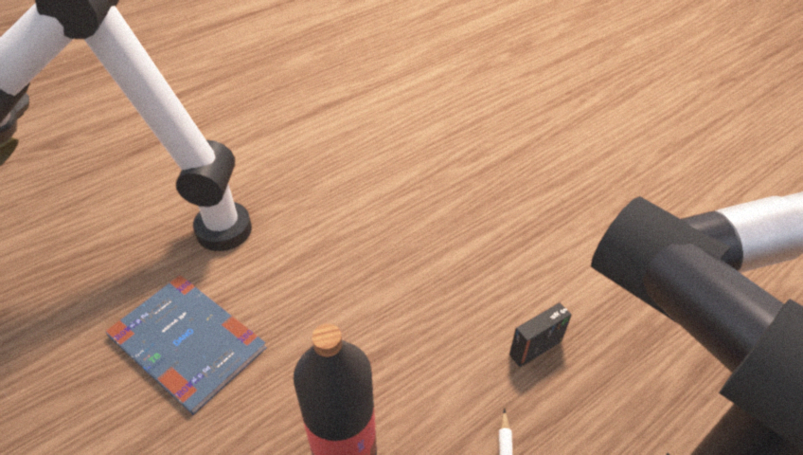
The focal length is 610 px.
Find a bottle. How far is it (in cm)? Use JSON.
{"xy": [336, 395], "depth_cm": 65.4}
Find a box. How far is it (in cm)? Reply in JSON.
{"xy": [539, 334], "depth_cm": 90.8}
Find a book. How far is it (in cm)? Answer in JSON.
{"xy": [187, 343], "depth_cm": 96.6}
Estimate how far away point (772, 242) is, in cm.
63.5
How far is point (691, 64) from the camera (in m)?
1.53
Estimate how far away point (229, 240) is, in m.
1.09
